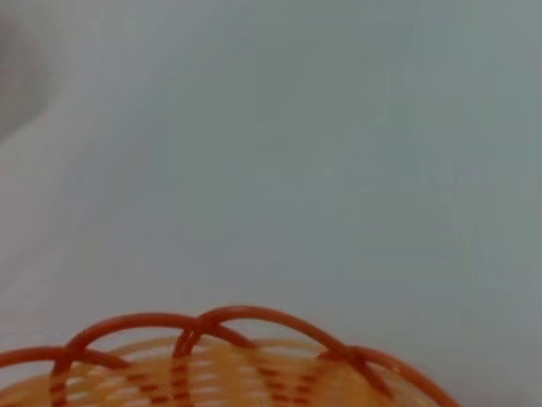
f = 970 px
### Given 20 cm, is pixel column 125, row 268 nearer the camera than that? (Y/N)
N.

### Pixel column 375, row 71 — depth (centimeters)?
Depth: 34.8 cm.

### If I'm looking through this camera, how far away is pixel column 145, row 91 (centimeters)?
Close to 36.3 cm.

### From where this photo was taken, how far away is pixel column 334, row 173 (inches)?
It's about 13.1 in away.

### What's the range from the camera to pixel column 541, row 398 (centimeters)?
28.2 cm or so.

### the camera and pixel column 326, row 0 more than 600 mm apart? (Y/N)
N.

